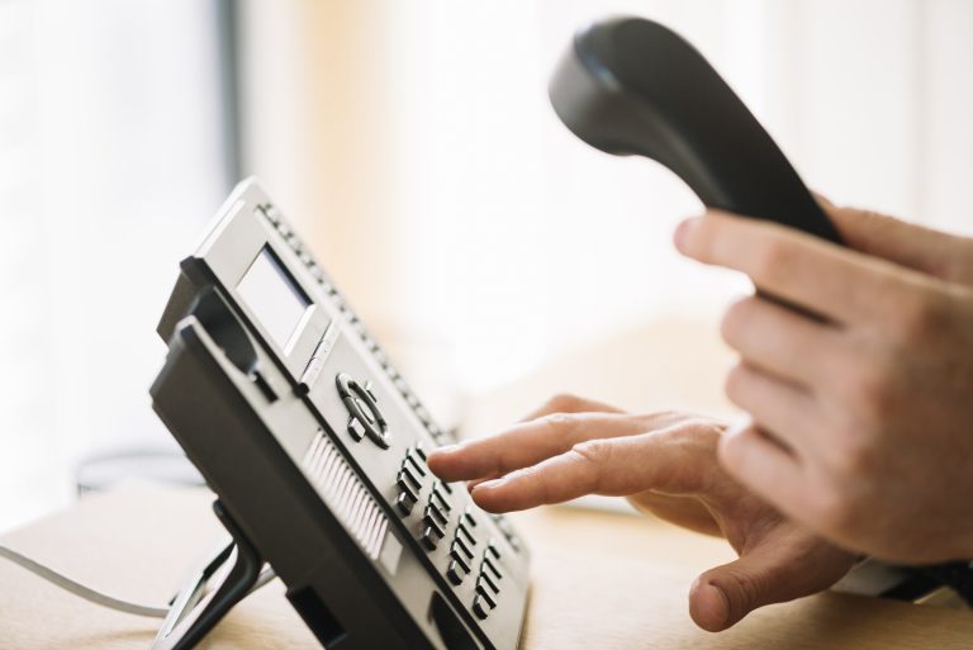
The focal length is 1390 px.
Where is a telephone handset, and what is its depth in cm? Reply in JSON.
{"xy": [678, 122], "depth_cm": 52.2}
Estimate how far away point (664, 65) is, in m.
0.525
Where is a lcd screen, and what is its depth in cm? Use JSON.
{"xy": [273, 297], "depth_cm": 60.3}
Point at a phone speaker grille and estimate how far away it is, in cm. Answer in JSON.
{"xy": [345, 494], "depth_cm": 53.5}
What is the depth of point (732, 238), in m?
0.477
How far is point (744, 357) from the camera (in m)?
0.489
